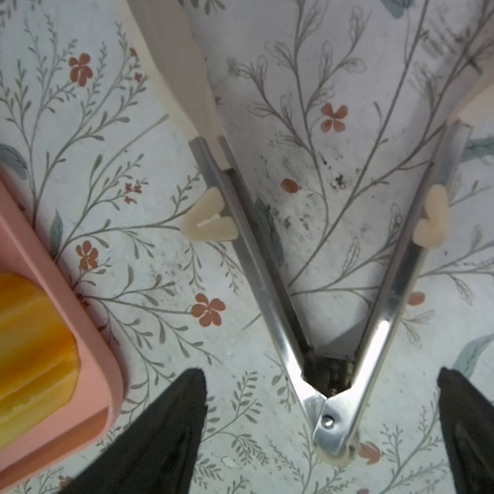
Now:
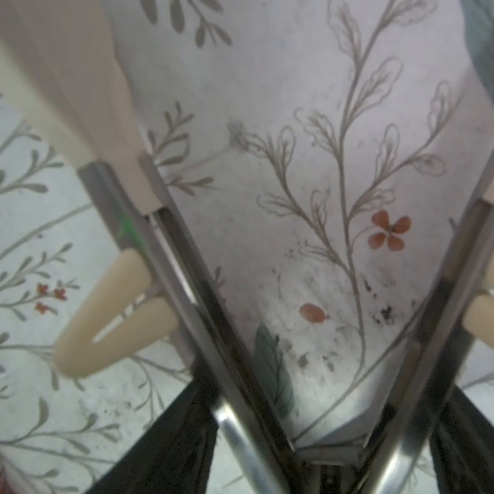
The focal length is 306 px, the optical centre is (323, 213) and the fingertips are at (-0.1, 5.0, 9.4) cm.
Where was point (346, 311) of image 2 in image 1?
[312, 182]
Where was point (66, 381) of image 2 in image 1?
[143, 251]
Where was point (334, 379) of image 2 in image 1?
[309, 236]
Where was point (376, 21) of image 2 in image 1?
out of view
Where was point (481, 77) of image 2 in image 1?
out of view
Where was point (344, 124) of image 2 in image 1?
[296, 47]
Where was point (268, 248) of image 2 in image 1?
[257, 140]
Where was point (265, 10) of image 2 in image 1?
out of view
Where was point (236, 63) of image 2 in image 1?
[228, 20]
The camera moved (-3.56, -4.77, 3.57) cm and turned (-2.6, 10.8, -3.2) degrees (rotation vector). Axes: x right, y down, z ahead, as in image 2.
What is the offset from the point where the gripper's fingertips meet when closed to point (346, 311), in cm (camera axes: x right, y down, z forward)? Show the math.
Match in image 1: (312, 182)
Lens distortion: small
Corrected for the turn = (312, 182) rotated by (2.6, -10.8, 3.2) degrees = (255, 165)
Shift in y = 165 - 311 = -146 px
Pixels from centre = 165 - 213 = -48 px
Depth = (focal length * move down - pixels from centre * move ahead) / shift = (306 * (-4.77) - (-48) * 3.57) / (-146) = (-1459.62 - (-171.36)) / (-146) = -1288.26 / (-146) = 8.8 cm
Right of the camera = (x - centre x) * depth / focal length = (346 - 323) * 8.8 / 306 = 0.7 cm
Down from the camera = (y - centre y) * depth / focal length = (311 - 213) * 8.8 / 306 = 2.8 cm
Offset = (right, down, depth) - fingertips = (0.7, 2.8, 8.8) - (-0.1, 5.0, 9.4) = (0.8, -2.2, -0.6) cm
Is that point where the fingertips would close? no
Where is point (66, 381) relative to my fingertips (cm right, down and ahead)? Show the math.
Match in image 1: (143, 251)
Lens distortion: small
Corrected for the turn = (143, 251) rotated by (2.6, -10.8, 3.2) degrees = (54, 228)
Shift in y = 228 - 381 = -153 px
Pixels from centre = 228 - 213 = 15 px
Depth = (focal length * move down - pixels from centre * move ahead) / shift = (306 * (-4.77) - 15 * 3.57) / (-153) = (-1459.62 - 53.55) / (-153) = -1513.17 / (-153) = 9.9 cm
Right of the camera: about -8.3 cm
Down from the camera: about 5.1 cm
Offset = (right, down, depth) - fingertips = (-8.3, 5.1, 9.9) - (-0.1, 5.0, 9.4) = (-8.2, 0.1, 0.5) cm
Is that point where the fingertips would close? no
